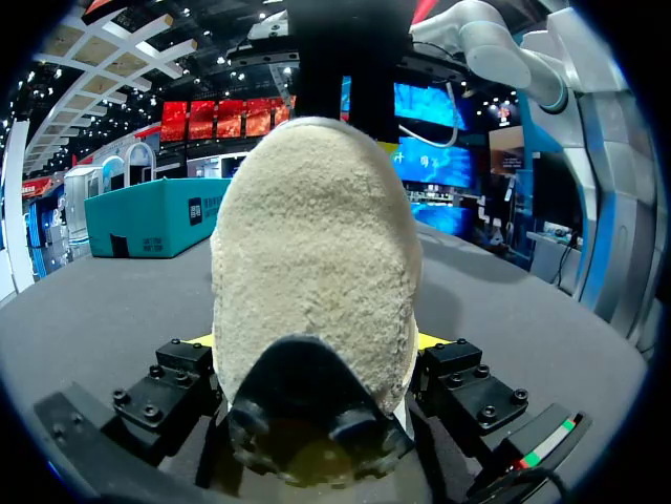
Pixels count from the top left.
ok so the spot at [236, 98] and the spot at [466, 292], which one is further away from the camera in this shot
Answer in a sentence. That's the spot at [236, 98].
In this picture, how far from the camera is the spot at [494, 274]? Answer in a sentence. Its depth is about 26.0 cm.
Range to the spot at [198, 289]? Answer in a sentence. That's 22.5 cm.
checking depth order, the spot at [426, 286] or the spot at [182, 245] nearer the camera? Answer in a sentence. The spot at [426, 286] sits closer.
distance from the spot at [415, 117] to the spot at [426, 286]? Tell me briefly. About 315.9 cm, straight-line.
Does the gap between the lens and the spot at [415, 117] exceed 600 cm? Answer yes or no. No
